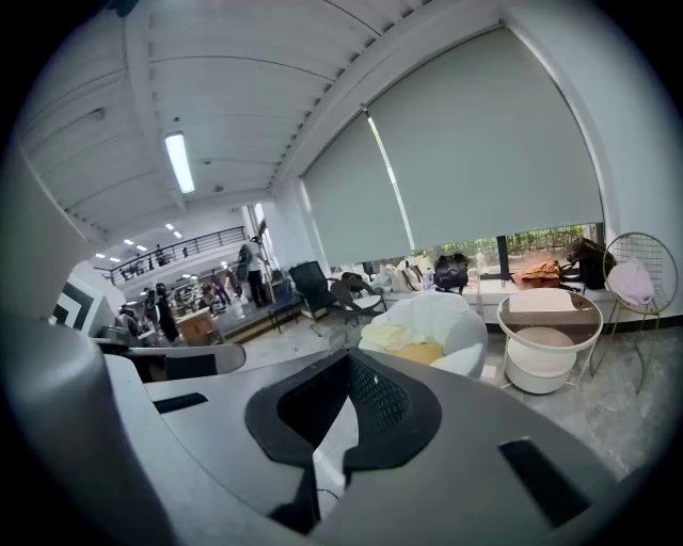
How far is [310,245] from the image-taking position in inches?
110.47

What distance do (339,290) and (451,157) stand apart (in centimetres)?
168.5

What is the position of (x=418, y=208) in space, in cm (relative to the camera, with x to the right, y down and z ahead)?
(66.6, -61.8, 141.7)

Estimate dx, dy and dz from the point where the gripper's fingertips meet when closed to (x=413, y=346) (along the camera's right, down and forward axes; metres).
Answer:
(0.452, 0.452, 0.915)

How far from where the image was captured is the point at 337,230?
2421mm

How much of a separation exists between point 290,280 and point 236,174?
2161 millimetres

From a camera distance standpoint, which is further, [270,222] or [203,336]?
[270,222]

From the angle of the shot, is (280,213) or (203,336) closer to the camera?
(203,336)

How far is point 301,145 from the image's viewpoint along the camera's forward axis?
191.3 cm

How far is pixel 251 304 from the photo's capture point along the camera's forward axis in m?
3.507

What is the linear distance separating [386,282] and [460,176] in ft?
3.972

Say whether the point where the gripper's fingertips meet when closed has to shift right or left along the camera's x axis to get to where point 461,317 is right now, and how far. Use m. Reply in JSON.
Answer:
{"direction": "right", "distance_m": 0.720}

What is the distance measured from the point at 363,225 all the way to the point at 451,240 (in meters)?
1.076

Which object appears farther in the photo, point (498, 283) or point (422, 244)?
point (422, 244)

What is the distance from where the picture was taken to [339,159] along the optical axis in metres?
1.903

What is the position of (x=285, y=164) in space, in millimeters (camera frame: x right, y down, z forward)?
(-1109, -1893, 2411)

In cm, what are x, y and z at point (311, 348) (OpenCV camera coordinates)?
(-45.9, 91.1, 182.9)

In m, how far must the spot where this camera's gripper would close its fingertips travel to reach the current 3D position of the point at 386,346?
1.088

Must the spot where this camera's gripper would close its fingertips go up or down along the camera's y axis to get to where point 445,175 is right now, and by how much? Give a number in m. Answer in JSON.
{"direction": "up", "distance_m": 0.880}

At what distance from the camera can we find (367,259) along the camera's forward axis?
2.149 meters

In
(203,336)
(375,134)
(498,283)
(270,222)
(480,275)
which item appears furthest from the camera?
(270,222)

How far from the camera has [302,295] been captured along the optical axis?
1971mm

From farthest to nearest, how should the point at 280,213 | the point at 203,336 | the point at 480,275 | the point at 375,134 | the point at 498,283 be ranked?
the point at 280,213, the point at 203,336, the point at 375,134, the point at 480,275, the point at 498,283

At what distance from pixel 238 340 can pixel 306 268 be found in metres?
1.967

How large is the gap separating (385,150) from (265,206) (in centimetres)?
375.4

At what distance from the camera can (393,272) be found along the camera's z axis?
5.408 ft

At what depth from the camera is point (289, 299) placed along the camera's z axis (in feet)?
8.802
